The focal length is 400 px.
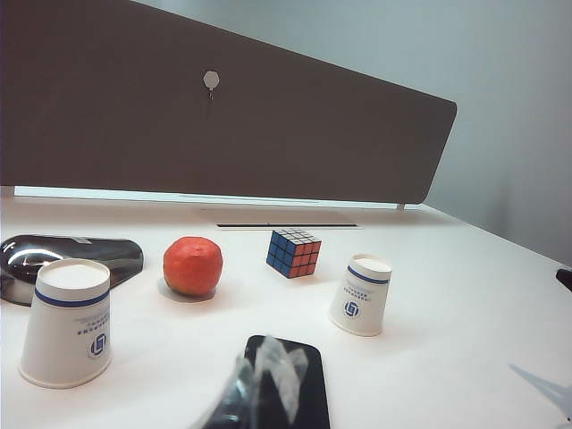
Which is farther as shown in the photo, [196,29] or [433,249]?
[433,249]

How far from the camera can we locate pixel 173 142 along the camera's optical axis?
774 mm

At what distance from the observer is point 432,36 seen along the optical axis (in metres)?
1.507

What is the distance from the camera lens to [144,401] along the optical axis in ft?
1.105

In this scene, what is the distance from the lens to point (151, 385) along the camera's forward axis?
35.5 centimetres

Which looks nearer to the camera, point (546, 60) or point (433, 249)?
point (433, 249)

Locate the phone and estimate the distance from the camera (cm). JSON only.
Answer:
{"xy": [313, 382], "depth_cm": 39.1}

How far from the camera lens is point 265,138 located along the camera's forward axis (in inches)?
34.69

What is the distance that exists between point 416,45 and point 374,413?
1.488 meters

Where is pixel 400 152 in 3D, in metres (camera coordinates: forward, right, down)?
(1.133, 0.299, -0.177)

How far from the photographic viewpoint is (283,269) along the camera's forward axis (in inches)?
24.53

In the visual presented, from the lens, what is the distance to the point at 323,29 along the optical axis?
1882 millimetres

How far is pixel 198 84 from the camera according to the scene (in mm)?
756

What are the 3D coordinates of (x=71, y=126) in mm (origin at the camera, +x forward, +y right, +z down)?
(670, -364, -147)

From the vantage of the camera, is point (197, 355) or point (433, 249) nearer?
point (197, 355)

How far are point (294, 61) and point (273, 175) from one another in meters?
0.250

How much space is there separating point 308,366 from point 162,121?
533mm

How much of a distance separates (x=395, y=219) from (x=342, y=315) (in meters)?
0.650
